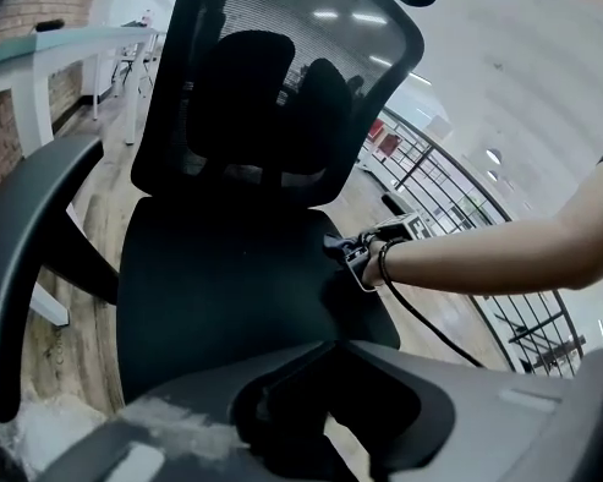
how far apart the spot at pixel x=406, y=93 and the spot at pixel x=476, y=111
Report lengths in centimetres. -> Approximately 187.9 cm.
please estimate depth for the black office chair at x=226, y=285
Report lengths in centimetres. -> Roughly 28.7 cm.
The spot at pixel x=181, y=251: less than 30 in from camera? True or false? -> True
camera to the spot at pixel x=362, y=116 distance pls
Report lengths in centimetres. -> Around 38.0 cm.
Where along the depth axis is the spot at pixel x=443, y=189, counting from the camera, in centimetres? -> Looks like 220.4 cm.
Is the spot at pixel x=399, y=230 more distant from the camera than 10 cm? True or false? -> True
